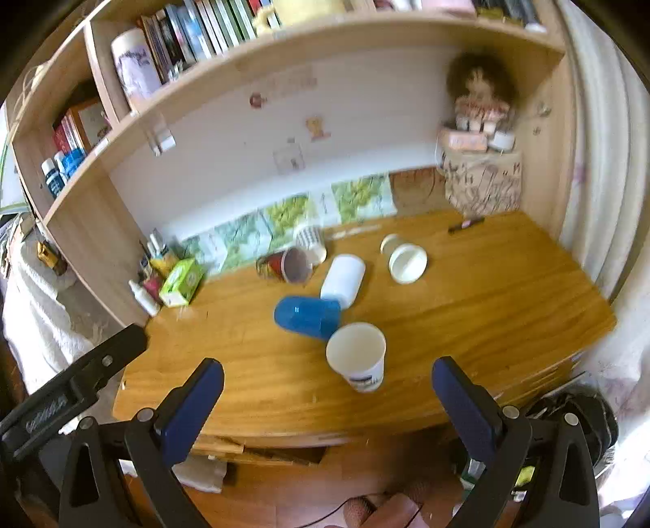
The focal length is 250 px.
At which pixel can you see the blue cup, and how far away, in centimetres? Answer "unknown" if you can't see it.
(307, 317), 38cm
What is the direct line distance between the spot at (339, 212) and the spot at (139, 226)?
65cm
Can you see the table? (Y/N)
Y
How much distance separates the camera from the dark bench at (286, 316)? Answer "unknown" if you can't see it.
unknown
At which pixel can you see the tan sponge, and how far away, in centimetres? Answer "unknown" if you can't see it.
unknown
